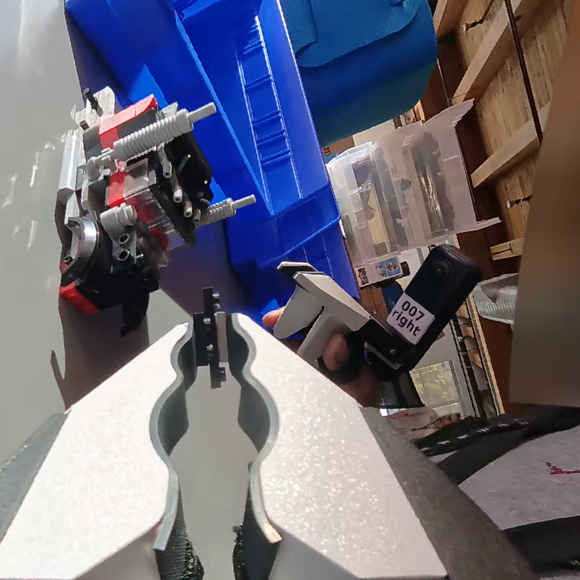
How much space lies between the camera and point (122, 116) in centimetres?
17.6

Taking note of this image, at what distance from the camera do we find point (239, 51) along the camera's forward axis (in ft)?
1.597

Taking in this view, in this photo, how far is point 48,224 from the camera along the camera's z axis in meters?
0.161

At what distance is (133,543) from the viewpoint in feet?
0.195

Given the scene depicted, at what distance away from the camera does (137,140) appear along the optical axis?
16.4 centimetres

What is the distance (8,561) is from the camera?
2.12 inches

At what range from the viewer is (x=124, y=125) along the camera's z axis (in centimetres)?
17.4

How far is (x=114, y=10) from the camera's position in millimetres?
235

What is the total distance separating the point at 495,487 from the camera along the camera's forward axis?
286mm
